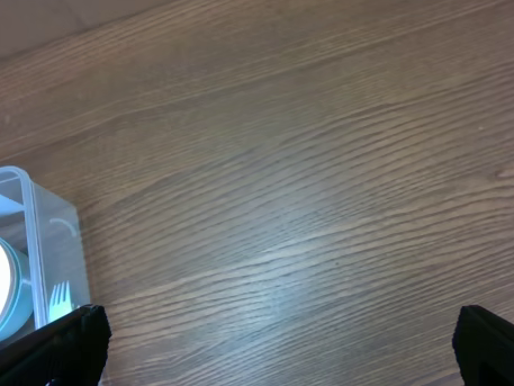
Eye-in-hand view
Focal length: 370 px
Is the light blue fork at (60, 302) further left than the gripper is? yep
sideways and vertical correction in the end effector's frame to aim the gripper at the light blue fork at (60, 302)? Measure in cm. 19.9cm to the left, 15.8cm down
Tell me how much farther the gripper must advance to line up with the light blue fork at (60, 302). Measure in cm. 18.7cm
